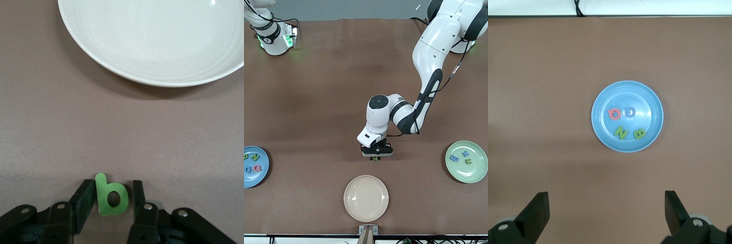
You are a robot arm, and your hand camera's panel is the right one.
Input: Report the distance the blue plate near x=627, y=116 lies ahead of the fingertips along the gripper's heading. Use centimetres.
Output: 40
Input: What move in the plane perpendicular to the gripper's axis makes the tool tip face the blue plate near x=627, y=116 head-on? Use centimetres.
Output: right: 4, up: 3
